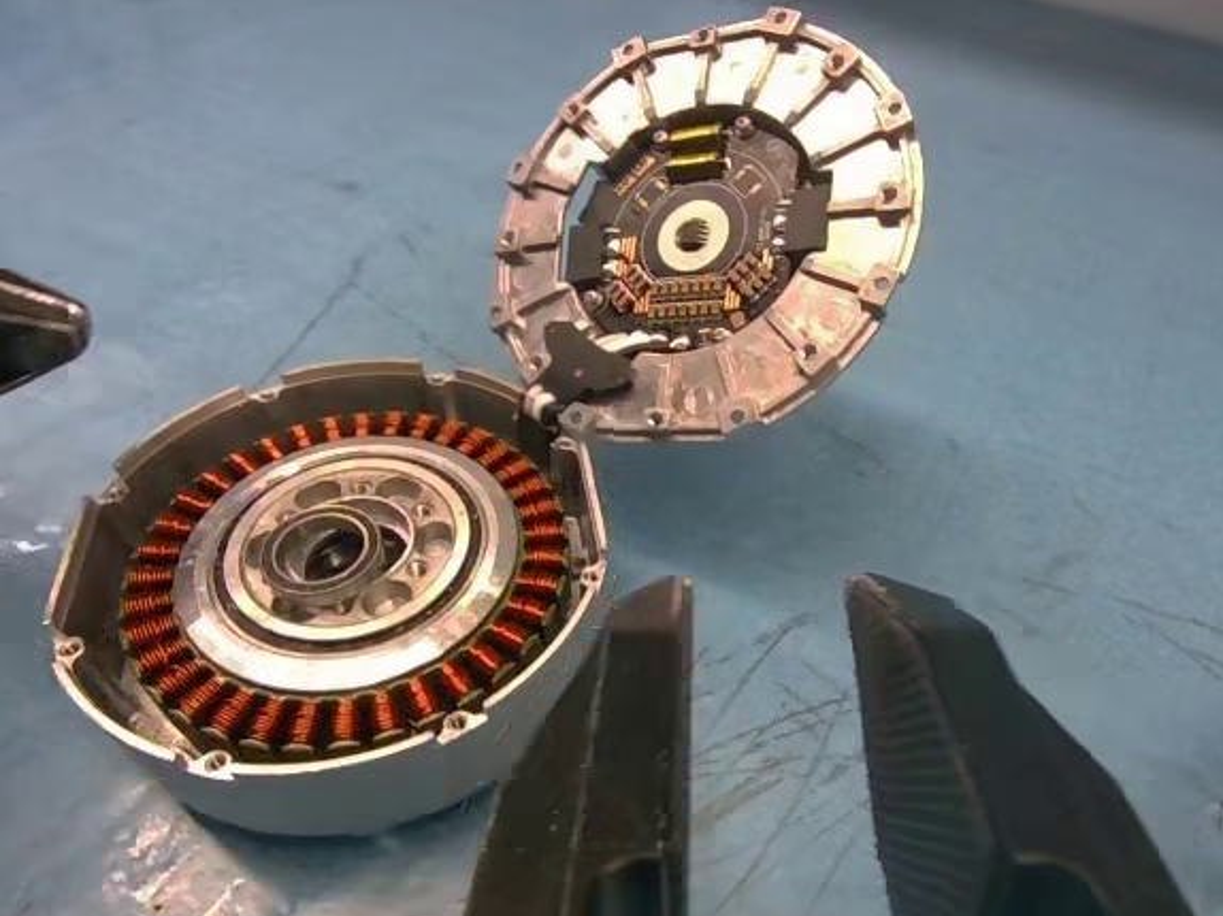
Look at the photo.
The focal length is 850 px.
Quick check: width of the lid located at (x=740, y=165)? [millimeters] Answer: 93 mm
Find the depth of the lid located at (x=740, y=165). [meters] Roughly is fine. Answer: 0.18 m
